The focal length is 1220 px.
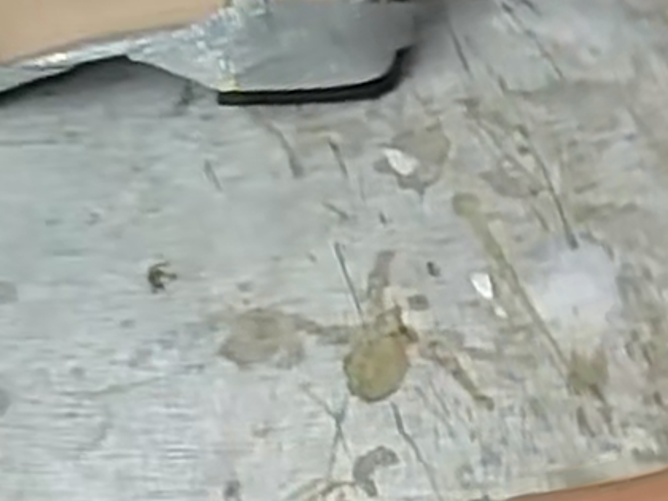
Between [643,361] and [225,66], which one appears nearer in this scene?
[643,361]

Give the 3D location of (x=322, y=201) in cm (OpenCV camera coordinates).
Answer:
(-0.4, -1.4, 35.7)

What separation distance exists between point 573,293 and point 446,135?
70mm

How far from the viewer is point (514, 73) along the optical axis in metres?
0.392

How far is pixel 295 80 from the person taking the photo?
37.2 centimetres

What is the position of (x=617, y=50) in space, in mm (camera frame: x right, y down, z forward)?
(89, -62, 391)

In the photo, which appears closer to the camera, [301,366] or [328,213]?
[301,366]

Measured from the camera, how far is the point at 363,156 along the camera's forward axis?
36.7cm

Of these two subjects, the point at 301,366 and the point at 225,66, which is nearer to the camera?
the point at 301,366

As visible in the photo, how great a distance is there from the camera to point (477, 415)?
307 millimetres

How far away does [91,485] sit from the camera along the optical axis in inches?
11.91

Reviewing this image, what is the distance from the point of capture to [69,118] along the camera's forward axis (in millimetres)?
388

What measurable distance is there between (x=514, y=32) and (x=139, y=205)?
13.7cm

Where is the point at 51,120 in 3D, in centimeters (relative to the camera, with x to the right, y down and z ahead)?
(-9.0, -4.1, 38.8)

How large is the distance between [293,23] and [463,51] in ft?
0.220

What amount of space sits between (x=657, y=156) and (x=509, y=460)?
112 millimetres

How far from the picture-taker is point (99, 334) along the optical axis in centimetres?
33.4

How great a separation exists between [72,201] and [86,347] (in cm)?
5.5

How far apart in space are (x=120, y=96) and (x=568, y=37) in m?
0.145

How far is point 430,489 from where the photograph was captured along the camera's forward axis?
0.969 feet

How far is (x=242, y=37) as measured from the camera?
355 millimetres
